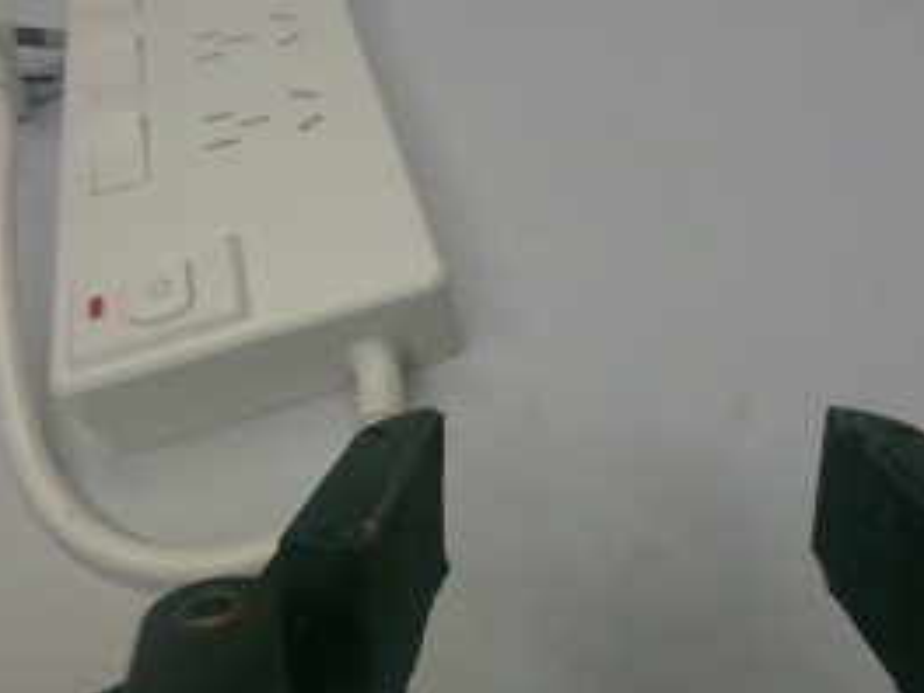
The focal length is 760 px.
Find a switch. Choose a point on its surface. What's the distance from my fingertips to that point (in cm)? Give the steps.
Where the fingertips would meet: at (622, 463), depth ≈ 11.2 cm
Switch: at (159, 288), depth ≈ 17.4 cm
Ahead = object depth - fingertip depth = 17.4 - 11.2 = 6.2 cm
Right of the fingertips ≈ -10.2 cm
Down from the fingertips ≈ -3.7 cm
Straight-line distance = √(ahead² + right² + down²) = √(6.2² + (-10.2)² + (-3.7)²) = 12.5 cm
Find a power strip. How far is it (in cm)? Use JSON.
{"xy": [246, 246], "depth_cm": 18.3}
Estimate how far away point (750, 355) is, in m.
0.189
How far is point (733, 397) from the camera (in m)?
0.182
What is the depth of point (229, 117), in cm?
21.9
